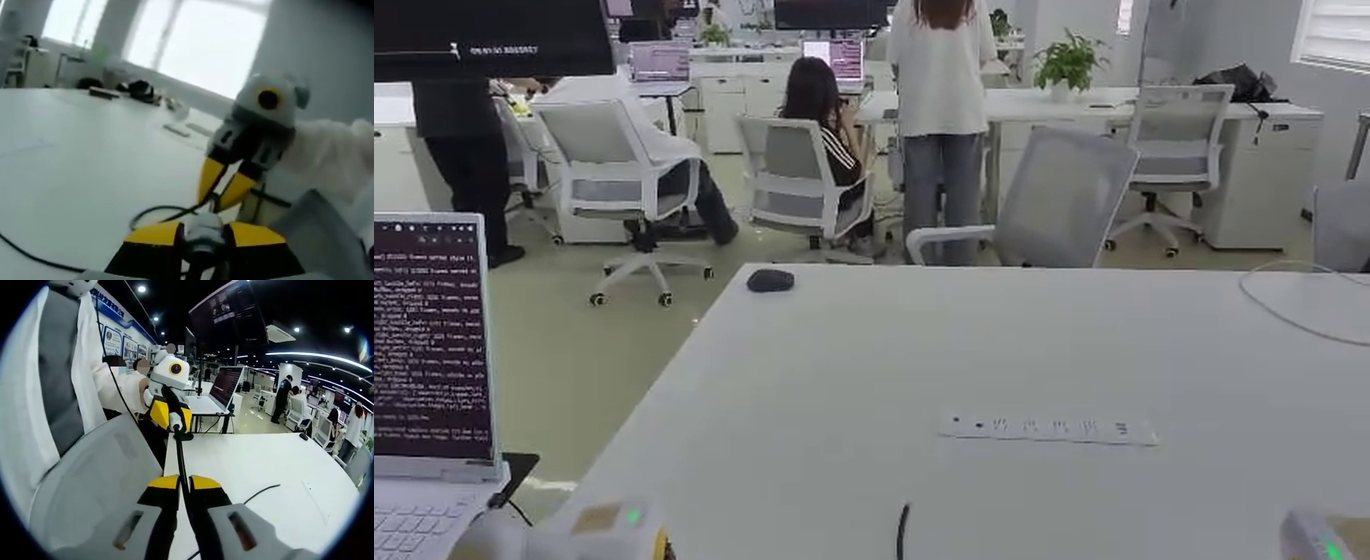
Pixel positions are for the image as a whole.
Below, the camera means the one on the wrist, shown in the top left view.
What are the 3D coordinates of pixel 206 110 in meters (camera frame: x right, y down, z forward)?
(0.223, -0.333, 2.548)

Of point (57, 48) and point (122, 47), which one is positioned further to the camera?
point (57, 48)

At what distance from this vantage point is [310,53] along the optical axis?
6.552 ft

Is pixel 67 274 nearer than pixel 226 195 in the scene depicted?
No

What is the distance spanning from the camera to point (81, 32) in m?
2.97

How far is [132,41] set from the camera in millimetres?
2714

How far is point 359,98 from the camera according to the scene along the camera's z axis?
6.143 ft

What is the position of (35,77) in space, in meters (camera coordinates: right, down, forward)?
(-2.255, -0.867, 2.682)

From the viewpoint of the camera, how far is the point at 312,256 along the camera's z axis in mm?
245

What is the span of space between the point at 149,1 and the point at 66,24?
165.0 centimetres

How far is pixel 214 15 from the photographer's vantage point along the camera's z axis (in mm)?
2302

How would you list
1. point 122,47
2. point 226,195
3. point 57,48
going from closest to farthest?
point 226,195
point 122,47
point 57,48

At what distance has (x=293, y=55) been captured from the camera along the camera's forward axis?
2.07m

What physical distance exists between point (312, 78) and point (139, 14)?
7.503ft

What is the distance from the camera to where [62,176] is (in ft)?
1.65

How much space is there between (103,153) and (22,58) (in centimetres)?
289.6

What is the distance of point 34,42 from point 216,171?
12.234 ft

